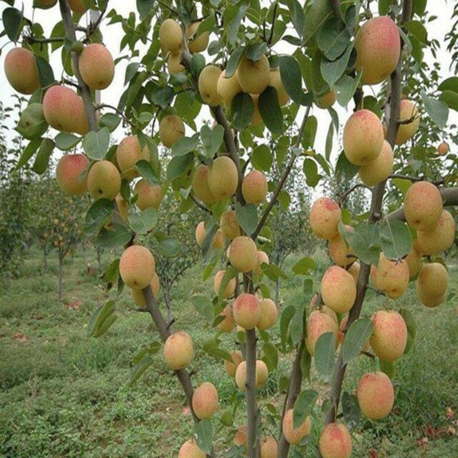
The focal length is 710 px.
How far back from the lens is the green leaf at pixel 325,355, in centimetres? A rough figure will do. 114
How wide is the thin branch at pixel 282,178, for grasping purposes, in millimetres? 10
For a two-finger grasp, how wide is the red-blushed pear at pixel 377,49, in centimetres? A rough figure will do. 7
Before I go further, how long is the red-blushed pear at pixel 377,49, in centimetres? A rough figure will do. 10
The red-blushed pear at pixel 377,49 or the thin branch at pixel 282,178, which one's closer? red-blushed pear
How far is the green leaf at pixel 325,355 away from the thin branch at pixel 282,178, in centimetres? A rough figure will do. 41
